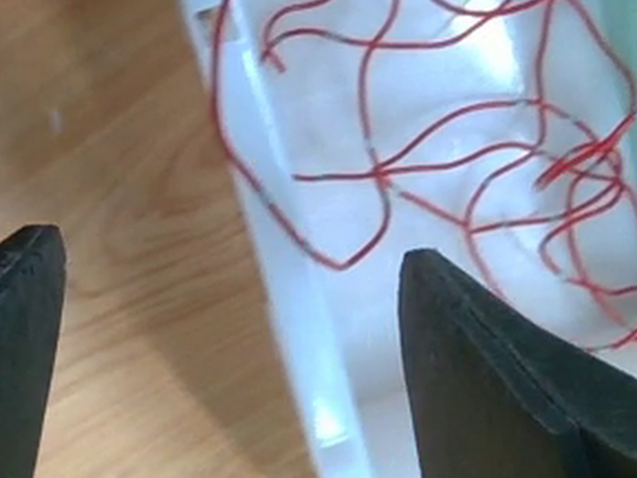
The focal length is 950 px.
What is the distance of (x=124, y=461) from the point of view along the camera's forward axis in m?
0.274

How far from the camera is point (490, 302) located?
0.388 ft

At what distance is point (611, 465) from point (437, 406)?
52 millimetres

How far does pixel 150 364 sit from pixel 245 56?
122 millimetres

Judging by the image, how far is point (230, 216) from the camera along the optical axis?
260 millimetres

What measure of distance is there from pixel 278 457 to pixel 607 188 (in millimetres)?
120

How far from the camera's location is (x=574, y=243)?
10.78 inches

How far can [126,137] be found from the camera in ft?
0.815

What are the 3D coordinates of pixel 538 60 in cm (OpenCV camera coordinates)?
(5.9, -4.8, 25.8)

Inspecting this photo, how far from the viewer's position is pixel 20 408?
0.124 m

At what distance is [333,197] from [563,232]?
0.066 m

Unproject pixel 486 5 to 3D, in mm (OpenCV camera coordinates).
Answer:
(44, -62, 251)

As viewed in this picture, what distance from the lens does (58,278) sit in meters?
0.150

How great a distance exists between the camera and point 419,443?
0.133m

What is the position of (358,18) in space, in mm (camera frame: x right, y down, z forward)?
(10, -58, 246)

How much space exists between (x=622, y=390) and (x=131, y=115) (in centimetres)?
17.8

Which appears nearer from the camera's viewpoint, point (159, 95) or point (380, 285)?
point (159, 95)

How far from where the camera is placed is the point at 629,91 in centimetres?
26.0

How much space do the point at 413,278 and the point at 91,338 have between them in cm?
14.8
